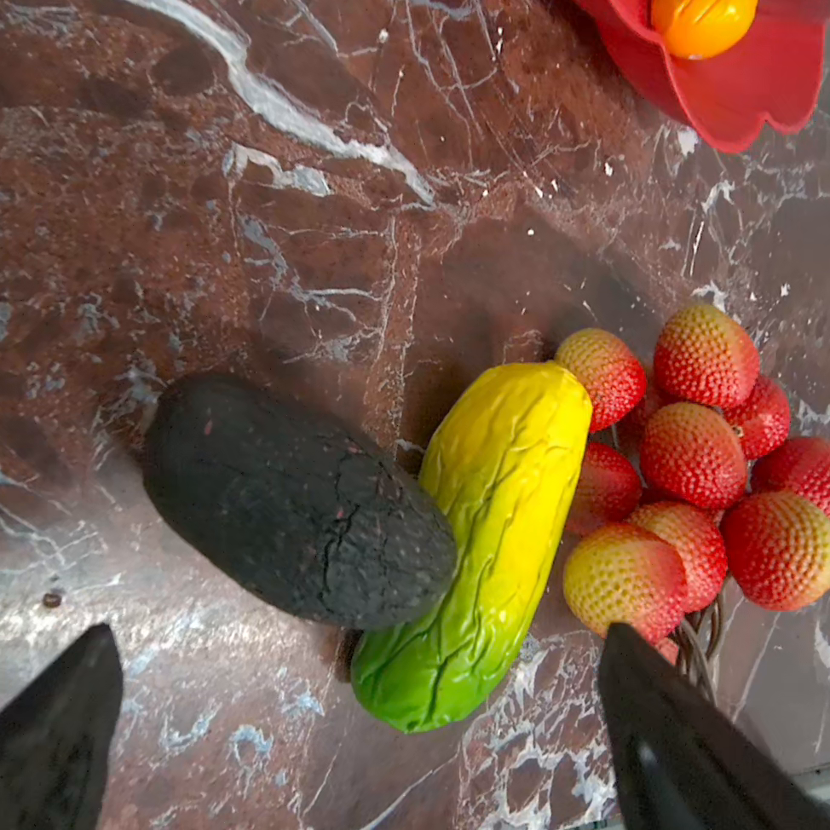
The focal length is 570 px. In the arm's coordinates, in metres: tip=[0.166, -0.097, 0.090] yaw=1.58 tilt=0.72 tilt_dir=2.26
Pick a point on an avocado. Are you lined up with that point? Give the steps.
Avocado: at (296, 512)
Where the gripper would land if it went straight down: (239, 561)
Offset right in the image ≈ 0.012 m
Offset up in the image ≈ 0.011 m
Image right, in the arm's axes = (cos(yaw), sin(yaw)) = (cos(1.58), sin(1.58)) = (-0.009, 1.000)
Image up, in the arm's axes = (-sin(yaw), cos(yaw)) = (-1.000, -0.009)
Move = offset right · image right + offset up · image up = 0.012 · (-0.009, 1.000) + 0.011 · (-1.000, -0.009) = (-0.011, 0.012) m
Goal = tip + move = (0.166, -0.097) + (-0.011, 0.012) = (0.155, -0.085) m
Length of the move = √((-0.011)² + 0.012²) = 0.016 m
Lined up (within 0.02 m)? 0.016 < 0.02, so yes
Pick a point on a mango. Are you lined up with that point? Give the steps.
Mango: at (490, 529)
Where the gripper would land if it went straight down: (239, 561)
Offset right in the image ≈ 0.081 m
Offset up in the image ≈ -0.009 m (measured parallel to the ground, though from here the point appears above the landing spot)
Image right, in the arm's axes = (cos(yaw), sin(yaw)) = (cos(1.58), sin(1.58)) = (-0.009, 1.000)
Image up, in the arm's axes = (-sin(yaw), cos(yaw)) = (-1.000, -0.009)
Move = offset right · image right + offset up · image up = 0.081 · (-0.009, 1.000) + (-0.009) · (-1.000, -0.009) = (0.008, 0.081) m
Goal = tip + move = (0.166, -0.097) + (0.008, 0.081) = (0.174, -0.016) m
Length of the move = √(0.008² + 0.081²) = 0.081 m
Lined up (within 0.02 m)? 0.081 ≥ 0.02, so no
